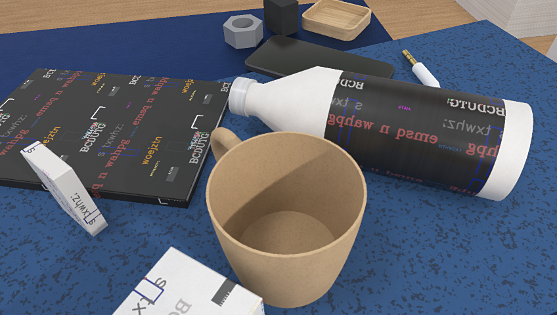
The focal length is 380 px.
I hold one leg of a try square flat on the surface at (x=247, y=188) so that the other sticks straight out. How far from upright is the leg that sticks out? ~85 deg
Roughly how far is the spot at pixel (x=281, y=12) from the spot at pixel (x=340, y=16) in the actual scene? ~0.090 metres
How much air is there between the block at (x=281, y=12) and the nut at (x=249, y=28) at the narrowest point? ~0.016 metres
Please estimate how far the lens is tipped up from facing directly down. ~43 deg
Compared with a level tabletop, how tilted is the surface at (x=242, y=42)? ~90 deg
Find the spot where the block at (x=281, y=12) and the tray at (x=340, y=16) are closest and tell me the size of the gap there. ~0.009 metres
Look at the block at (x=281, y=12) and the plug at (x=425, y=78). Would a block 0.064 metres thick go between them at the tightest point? yes
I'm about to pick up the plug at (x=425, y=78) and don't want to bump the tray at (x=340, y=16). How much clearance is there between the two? ~0.062 metres
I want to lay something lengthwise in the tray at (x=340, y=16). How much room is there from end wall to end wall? ~0.063 metres
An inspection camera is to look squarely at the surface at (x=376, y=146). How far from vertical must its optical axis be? ~75 deg
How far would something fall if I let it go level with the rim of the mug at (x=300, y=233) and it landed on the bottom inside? ~0.068 metres
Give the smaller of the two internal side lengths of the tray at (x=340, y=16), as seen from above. ~0.056 metres
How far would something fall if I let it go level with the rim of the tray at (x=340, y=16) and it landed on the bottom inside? ~0.011 metres
